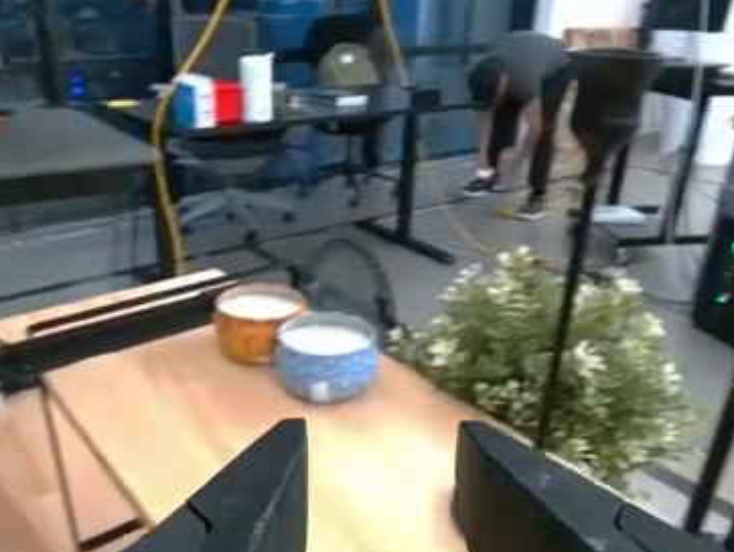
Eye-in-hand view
### Is the blue patterned bowl located at (x=325, y=358) thinner than 4 inches across?
Options: Yes | No
Yes

### Which horizontal direction does the blue patterned bowl located at (x=325, y=358) take toward the candle holder located at (x=617, y=74) in this image, right or left?
Options: right | left
right

### Judging by depth from the camera, is the plant located at (x=483, y=348) farther or closer than the candle holder located at (x=617, y=74)?
Options: closer | farther
farther

### Seen in the photo, is the plant located at (x=483, y=348) positioned left or right of the orange patterned bowl located at (x=258, y=307)?
Options: left | right
right

